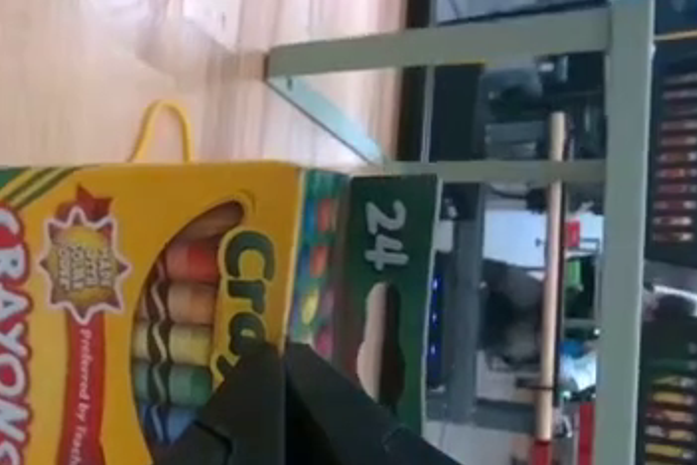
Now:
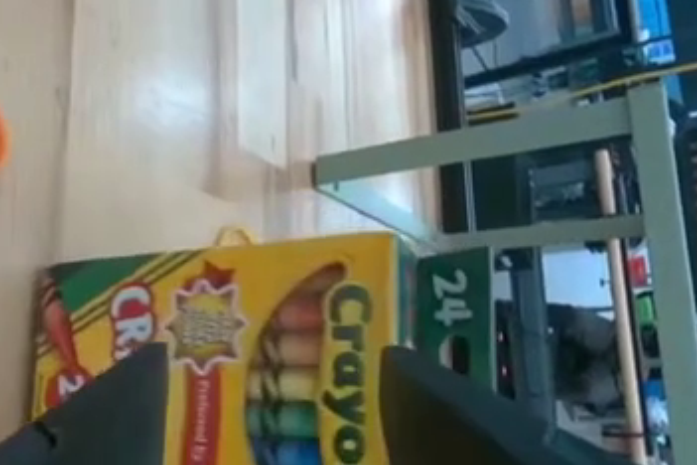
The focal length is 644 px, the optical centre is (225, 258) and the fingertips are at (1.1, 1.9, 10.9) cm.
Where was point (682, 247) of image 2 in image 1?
[641, 183]
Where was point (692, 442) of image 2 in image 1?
[617, 390]
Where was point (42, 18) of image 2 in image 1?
out of view
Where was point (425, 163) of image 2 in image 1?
[390, 63]
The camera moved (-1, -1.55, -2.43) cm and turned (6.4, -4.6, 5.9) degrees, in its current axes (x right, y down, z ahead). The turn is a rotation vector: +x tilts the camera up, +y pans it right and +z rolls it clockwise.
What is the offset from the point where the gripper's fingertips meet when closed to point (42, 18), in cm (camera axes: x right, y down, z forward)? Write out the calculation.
In image 1: out of view, so can't triangulate
Estimated depth ≈ 19.5 cm
Right of the camera = (x − centre x) × depth / focal length = (42 − 225) × 19.5 / 644 = -5.5 cm
Down from the camera = (y − centre y) × depth / focal length = (18 − 258) × 19.5 / 644 = -7.3 cm
Offset = (right, down, depth) − fingertips = (-5.5, -7.3, 19.5) − (1.1, 1.9, 10.9) = (-6.6, -9.2, 8.6) cm
Would closing now pinch that exact spot? no
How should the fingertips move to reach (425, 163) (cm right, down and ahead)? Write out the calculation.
In image 1: (390, 63)
Lens distortion: small
With the camera's turn undone = (390, 63) rotated by (-6.4, 4.6, -5.9) degrees = (423, 117)
Parallax in y = 117 − 163 = -46 px
Pixels from centre = 117 − 258 = -141 px
Depth = (focal length × move down − pixels from centre × move ahead) / parallax = (644 × (-1.55) − (-141) × (-2.43)) / (-46) = (-998.2 − 342.63) / (-46) = -1340.83 / (-46) = 29.1 cm
Right of the camera = (x − centre x) × depth / focal length = (425 − 225) × 29.1 / 644 = 9.0 cm
Down from the camera = (y − centre y) × depth / focal length = (163 − 258) × 29.1 / 644 = -4.3 cm
Offset = (right, down, depth) − fingertips = (9.0, -4.3, 29.1) − (1.1, 1.9, 10.9) = (7.9, -6.2, 18.2) cm
Would closing now pinch that exact spot? no
